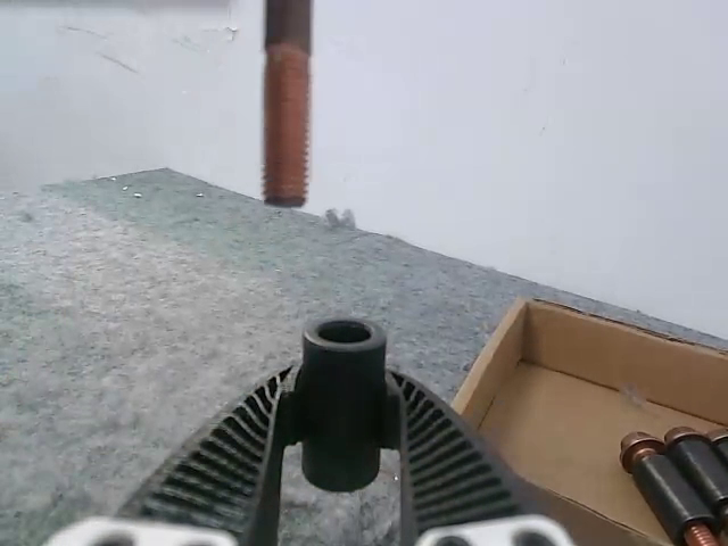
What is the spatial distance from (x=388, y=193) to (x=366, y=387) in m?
0.406

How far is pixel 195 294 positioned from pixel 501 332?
213 mm

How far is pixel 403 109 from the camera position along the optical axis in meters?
0.474

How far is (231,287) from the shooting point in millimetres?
375

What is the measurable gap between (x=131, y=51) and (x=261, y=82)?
8.68 inches

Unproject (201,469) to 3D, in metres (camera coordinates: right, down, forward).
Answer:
(-0.028, 0.032, 0.084)

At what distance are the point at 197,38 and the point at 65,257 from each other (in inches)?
12.49

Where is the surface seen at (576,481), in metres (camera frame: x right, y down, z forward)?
(0.090, 0.093, 0.230)

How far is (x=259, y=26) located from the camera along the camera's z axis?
0.532 metres

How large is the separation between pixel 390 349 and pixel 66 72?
696mm

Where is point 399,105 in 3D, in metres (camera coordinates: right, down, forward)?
(0.023, -0.156, 0.474)

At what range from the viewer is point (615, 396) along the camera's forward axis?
29.1cm

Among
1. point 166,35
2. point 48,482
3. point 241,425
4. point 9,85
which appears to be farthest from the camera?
point 9,85

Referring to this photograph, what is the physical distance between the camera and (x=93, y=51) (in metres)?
0.687

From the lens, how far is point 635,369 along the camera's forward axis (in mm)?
287

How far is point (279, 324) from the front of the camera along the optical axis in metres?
0.333

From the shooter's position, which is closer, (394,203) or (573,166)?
(573,166)

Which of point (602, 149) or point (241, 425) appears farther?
point (602, 149)

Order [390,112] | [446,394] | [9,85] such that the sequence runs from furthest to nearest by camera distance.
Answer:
[9,85]
[390,112]
[446,394]

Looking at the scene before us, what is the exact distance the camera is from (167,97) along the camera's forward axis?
63.2 centimetres

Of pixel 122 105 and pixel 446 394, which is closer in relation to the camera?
pixel 446 394

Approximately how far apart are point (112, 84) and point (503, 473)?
760 mm

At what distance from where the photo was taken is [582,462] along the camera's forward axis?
0.241m
